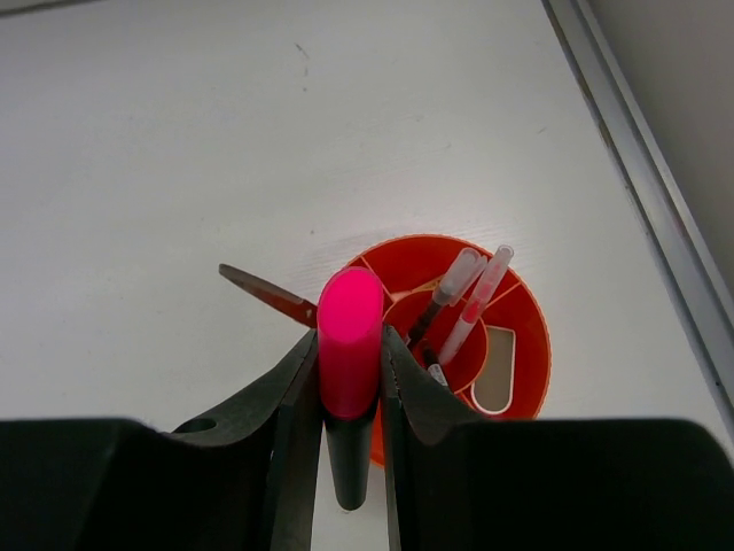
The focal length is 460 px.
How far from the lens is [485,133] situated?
0.429 meters

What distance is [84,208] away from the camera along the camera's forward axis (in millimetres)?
414

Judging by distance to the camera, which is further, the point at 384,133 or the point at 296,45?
the point at 296,45

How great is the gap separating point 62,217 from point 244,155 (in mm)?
175

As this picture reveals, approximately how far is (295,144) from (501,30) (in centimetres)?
24.8

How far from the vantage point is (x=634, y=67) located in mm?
460

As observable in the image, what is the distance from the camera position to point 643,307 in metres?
0.376

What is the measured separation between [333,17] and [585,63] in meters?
0.269

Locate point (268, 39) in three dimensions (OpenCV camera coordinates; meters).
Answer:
(-0.105, -0.249, 0.469)

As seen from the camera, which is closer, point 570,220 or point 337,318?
point 337,318

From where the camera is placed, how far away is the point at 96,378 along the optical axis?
1.203 feet

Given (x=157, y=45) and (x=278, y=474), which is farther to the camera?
(x=157, y=45)

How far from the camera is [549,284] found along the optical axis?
1.259ft

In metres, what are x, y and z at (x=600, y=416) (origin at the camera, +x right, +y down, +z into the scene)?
(0.180, 0.107, 0.351)

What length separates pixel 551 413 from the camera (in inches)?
13.87

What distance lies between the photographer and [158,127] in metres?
0.439

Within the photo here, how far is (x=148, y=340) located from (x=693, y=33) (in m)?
0.535

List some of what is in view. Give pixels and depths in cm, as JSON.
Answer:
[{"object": "scissor blade", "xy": [267, 294], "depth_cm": 23.7}, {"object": "orange cup", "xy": [538, 346], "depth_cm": 28.2}, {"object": "pink marker", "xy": [350, 327], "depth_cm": 11.4}, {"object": "table", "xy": [171, 148], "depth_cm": 43.1}]
